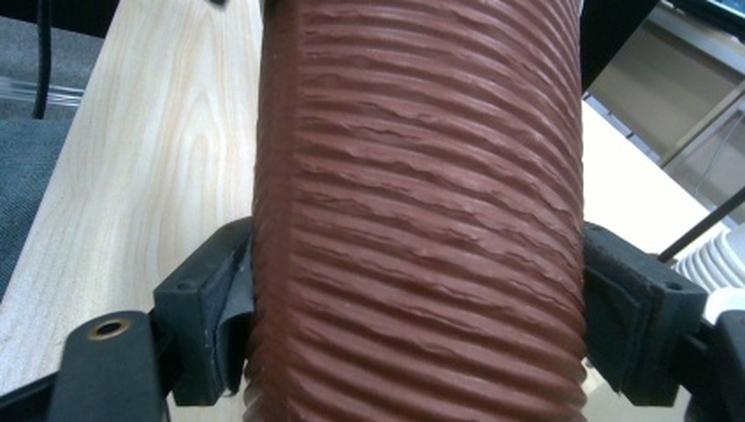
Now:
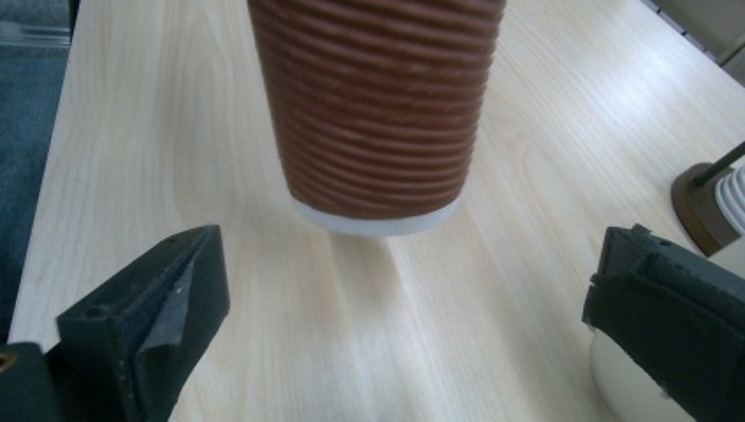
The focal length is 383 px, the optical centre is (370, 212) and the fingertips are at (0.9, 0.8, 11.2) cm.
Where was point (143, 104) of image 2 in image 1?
[137, 171]
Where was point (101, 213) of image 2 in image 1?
[81, 274]
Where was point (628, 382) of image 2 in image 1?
out of view
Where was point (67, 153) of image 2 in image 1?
[56, 213]
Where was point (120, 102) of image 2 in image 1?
[115, 168]
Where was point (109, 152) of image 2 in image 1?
[98, 214]
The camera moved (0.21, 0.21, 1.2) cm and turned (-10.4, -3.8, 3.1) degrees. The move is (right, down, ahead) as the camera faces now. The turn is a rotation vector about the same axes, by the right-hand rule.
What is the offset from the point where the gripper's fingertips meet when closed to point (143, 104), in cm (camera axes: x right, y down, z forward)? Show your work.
In image 1: (137, 171)
Lens distortion: small
Without the rotation = (137, 171) rotated by (10.4, 3.8, -3.1) degrees = (160, 114)
Parallax in x = 160 - 143 = 17 px
Pixels from centre = 160 - 370 = -210 px
Depth = (focal length * move right - pixels from centre * move ahead) / parallax = (383 * 0.21 - (-210) * 1.2) / 17 = (80.43 - (-252)) / 17 = 332.43 / 17 = 19.6 cm
Right of the camera ≈ -11.8 cm
Down from the camera ≈ -5.6 cm
Offset = (right, down, depth) - fingertips = (-11.8, -5.6, 19.6) - (0.9, 0.8, 11.2) = (-12.7, -6.4, 8.4) cm
Between the fingers? no
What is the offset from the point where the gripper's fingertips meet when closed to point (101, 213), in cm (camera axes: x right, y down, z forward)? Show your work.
In image 1: (81, 274)
Lens distortion: small
Without the rotation = (81, 274) rotated by (10.4, 3.8, -3.1) degrees = (125, 217)
Parallax in x = 125 - 101 = 24 px
Pixels from centre = 125 - 370 = -245 px
Depth = (focal length * move right - pixels from centre * move ahead) / parallax = (383 * 0.21 - (-245) * 1.2) / 24 = (80.43 - (-294)) / 24 = 374.43 / 24 = 15.6 cm
Right of the camera = (x - centre x) * depth / focal length = (101 - 370) * 15.6 / 383 = -11.0 cm
Down from the camera = (y - centre y) * depth / focal length = (213 - 212) * 15.6 / 383 = 0.0 cm
Offset = (right, down, depth) - fingertips = (-11.0, 0.0, 15.6) - (0.9, 0.8, 11.2) = (-11.9, -0.8, 4.4) cm
Between the fingers? no
